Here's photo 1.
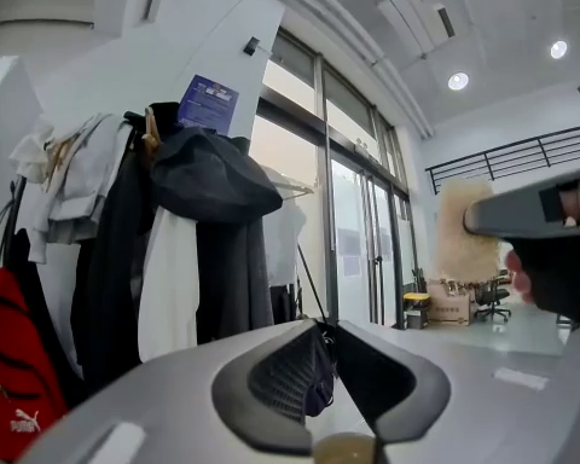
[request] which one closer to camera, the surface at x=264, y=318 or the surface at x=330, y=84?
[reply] The surface at x=264, y=318
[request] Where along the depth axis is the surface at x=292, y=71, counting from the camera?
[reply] ~198 centimeters
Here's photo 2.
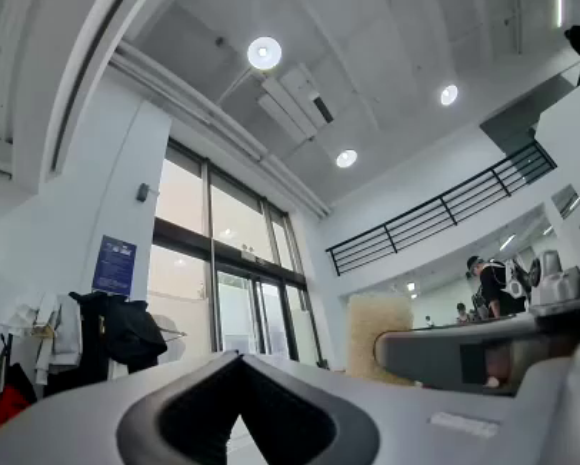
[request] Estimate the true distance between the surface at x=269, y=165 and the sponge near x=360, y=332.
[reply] ~475 centimeters
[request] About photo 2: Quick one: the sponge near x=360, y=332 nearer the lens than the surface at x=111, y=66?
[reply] Yep
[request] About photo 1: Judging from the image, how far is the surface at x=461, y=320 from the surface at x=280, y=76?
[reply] ~464 centimeters
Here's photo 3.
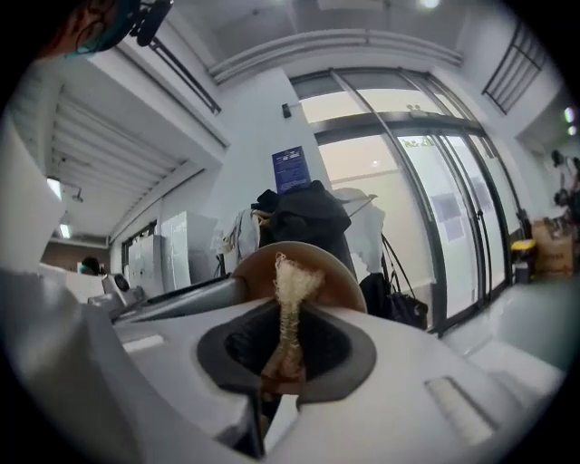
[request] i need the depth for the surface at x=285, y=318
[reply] ~9 centimeters
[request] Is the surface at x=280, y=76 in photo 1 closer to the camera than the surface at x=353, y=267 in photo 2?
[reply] Yep
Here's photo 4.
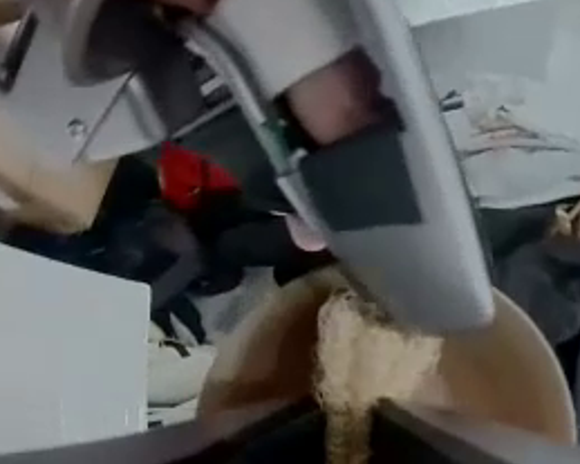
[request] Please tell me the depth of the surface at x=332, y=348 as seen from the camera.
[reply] ~10 centimeters
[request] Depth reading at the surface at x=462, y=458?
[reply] ~6 centimeters
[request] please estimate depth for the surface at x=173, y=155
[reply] ~75 centimeters
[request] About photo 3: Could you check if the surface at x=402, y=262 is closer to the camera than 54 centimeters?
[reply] Nope
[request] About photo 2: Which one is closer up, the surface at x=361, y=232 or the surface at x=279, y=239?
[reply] The surface at x=279, y=239
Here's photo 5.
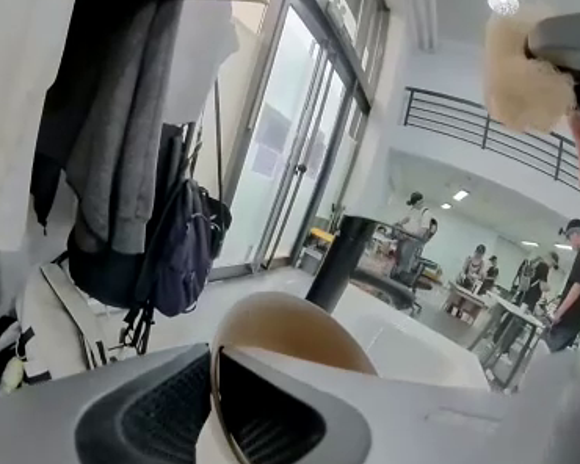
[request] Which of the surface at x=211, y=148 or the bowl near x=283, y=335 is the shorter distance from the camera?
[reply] The bowl near x=283, y=335
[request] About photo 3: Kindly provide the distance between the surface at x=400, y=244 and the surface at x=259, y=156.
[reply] ~167 centimeters
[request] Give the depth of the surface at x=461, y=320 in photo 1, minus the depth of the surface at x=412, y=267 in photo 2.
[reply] -293 centimeters
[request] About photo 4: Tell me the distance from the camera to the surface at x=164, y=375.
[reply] ~94 centimeters
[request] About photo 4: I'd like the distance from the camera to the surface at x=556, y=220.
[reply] ~46 centimeters
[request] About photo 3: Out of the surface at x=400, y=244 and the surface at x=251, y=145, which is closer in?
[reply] The surface at x=400, y=244
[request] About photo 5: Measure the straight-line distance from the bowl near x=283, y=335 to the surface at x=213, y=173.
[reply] ~151 centimeters
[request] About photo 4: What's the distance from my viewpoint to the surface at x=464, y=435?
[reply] ~7 centimeters
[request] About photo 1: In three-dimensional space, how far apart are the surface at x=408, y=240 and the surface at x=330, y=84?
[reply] ~328 centimeters
